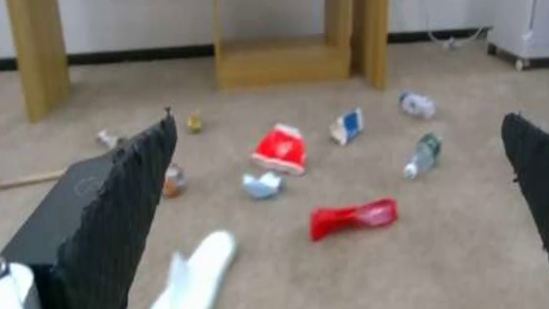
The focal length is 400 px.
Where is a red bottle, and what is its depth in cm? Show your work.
Location: (378, 214)
Edges: (310, 226), (397, 207)
Span in pixels = √((397 - 310)² + (226 - 207)²) = 89 px
True span ≈ 21.1 cm
Distance = focal length · true span / span in pixels = 400 · 21.1 / 89 = 94.8 cm
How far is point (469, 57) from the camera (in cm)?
208.6
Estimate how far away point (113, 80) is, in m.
1.778
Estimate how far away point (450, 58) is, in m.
2.057
